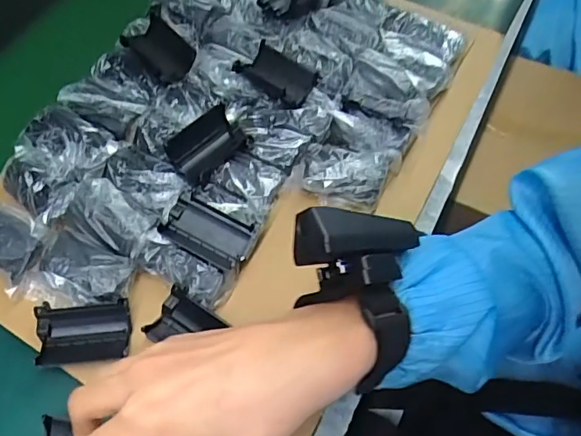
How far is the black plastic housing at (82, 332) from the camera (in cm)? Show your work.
Endpoints: (36, 333), (131, 328)
Physical span ≈ 7.3 cm
Apparent span = √((131 − 36)² + (333 − 328)²) = 95 px
Focal length ≈ 510 px
Distance from the camera = focal length × physical span / apparent span = 510 × 7.3 / 95 = 39.2 cm
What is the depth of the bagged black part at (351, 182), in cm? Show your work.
Endpoints: (304, 156), (399, 164)
Physical span ≈ 8.5 cm
Apparent span = √((399 − 304)² + (164 − 156)²) = 95 px
Distance from the camera = focal length × physical span / apparent span = 510 × 8.5 / 95 = 45.6 cm
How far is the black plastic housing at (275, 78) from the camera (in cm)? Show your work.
Endpoints: (236, 61), (303, 103)
Physical span ≈ 7.6 cm
Apparent span = √((303 − 236)² + (103 − 61)²) = 79 px
Distance from the camera = focal length × physical span / apparent span = 510 × 7.6 / 79 = 49.1 cm
